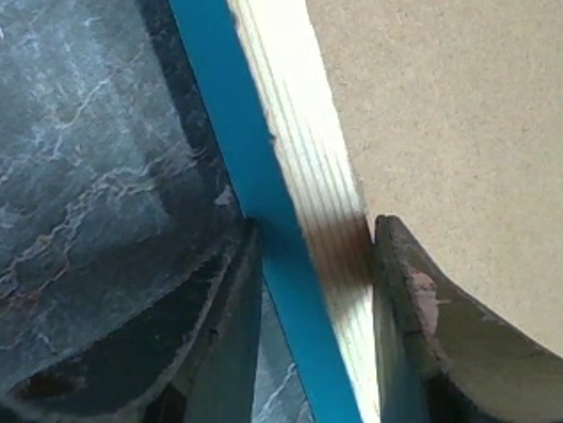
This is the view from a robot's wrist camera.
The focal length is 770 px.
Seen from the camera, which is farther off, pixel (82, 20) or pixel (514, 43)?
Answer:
Pixel (514, 43).
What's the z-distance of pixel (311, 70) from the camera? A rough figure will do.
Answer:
134 millimeters.
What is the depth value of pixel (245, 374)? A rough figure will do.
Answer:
117 millimeters.
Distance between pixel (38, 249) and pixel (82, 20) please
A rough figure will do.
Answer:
39 millimeters.
